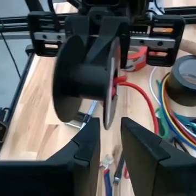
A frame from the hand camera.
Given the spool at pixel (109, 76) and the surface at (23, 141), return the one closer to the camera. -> The spool at pixel (109, 76) is closest.
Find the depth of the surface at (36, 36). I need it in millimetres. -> Roughly 222 mm.
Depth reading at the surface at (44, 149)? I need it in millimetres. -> It's 422 mm away.
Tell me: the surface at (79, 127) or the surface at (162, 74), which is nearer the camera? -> The surface at (79, 127) is in front.
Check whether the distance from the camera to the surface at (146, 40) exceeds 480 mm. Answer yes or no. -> no
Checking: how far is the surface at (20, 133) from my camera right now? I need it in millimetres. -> It's 449 mm away.
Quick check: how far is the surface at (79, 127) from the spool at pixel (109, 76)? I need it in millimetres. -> It comes to 325 mm.
